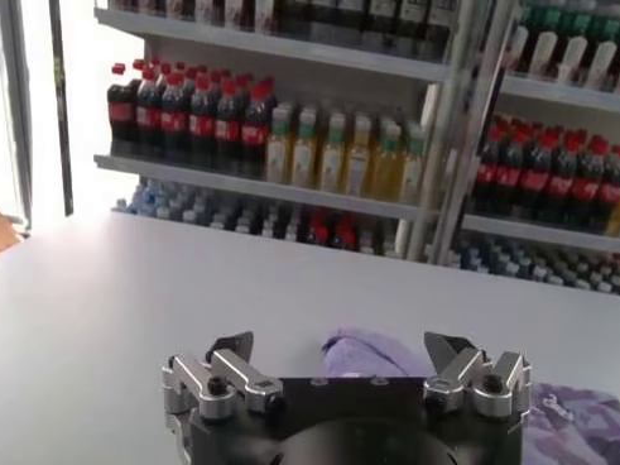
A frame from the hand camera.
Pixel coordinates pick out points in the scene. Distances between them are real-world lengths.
Q: Between the point at (606, 153) and the point at (186, 293), what's the distance? Roughly is fine.
A: It's about 46 in.
Q: Measure how far the point at (524, 81) and the point at (572, 22) are from each other. Roughly is fine.
A: Estimated: 8 in.
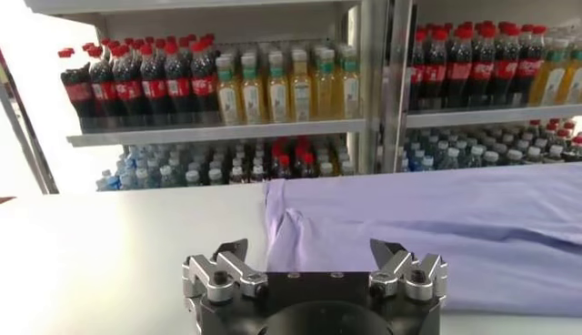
Q: Between the lavender shirt at (473, 228) and the point at (481, 75), what's the distance? Roughly is fine.
A: It's about 31 in.
Q: Measure how far the point at (516, 321) and the point at (21, 304) are from each other. Roughly is fine.
A: Estimated: 15 in.
